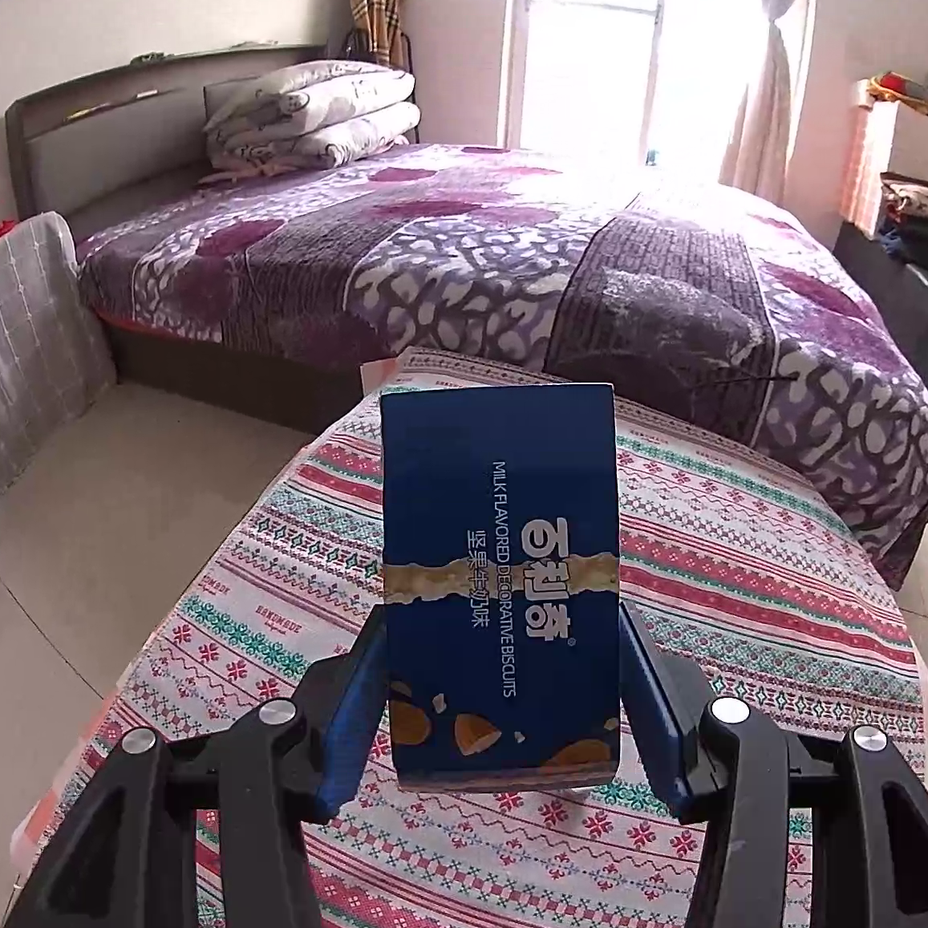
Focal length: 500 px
Test: the blue biscuit box width greater than 80 millimeters? No.
Need the closer of the patterned tablecloth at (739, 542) and the blue biscuit box to the camera. The blue biscuit box.
